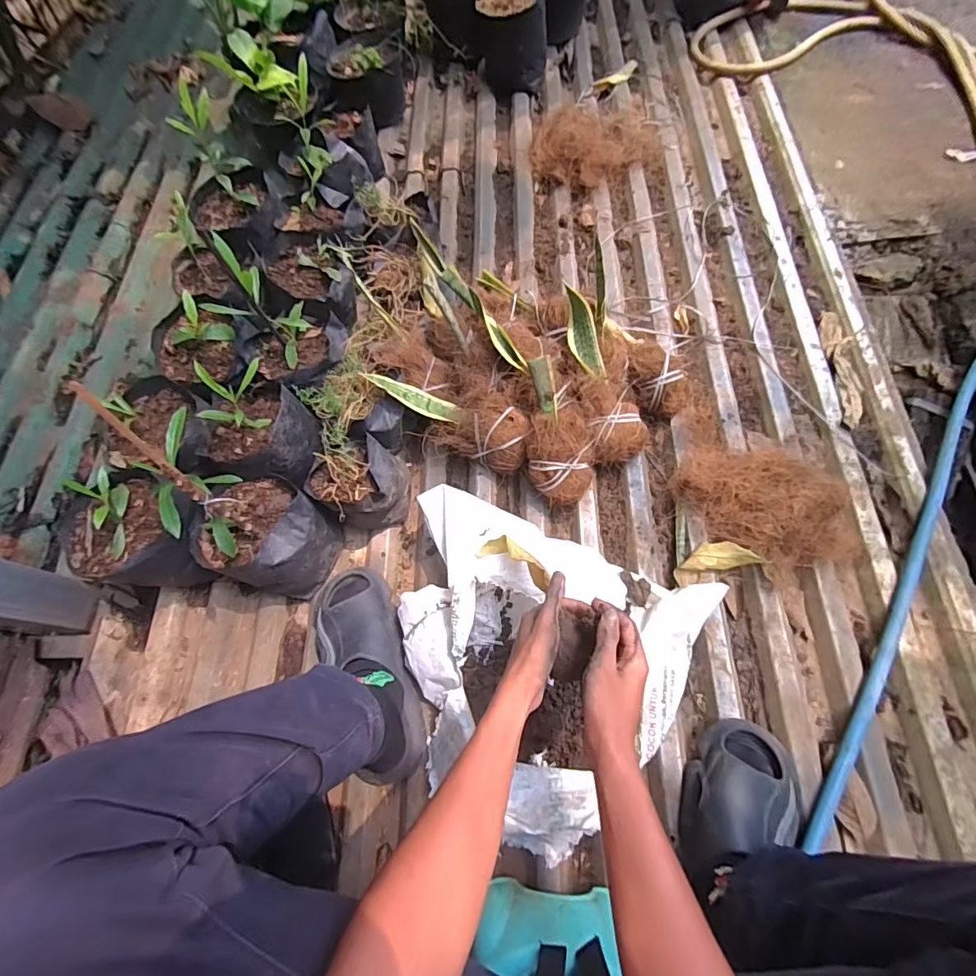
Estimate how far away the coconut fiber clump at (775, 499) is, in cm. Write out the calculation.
Opposite edges: (676, 468), (856, 543)
Real size ≈ 29.6 cm
Apparent size = √((856 − 676)² + (543 − 468)²) = 195 px
Focal length ≈ 480 px
Depth = focal length × real size ÷ apparent size = 480 × 29.6 ÷ 195 = 72.9 cm
